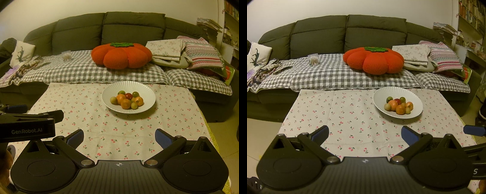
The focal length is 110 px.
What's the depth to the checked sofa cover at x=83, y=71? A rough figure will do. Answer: 58cm
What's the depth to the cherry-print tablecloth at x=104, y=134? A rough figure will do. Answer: 34cm
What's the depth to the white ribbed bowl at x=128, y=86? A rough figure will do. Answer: 51cm
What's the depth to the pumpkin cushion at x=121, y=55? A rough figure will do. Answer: 52cm
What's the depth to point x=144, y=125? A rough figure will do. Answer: 37cm
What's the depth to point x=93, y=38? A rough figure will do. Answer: 91cm
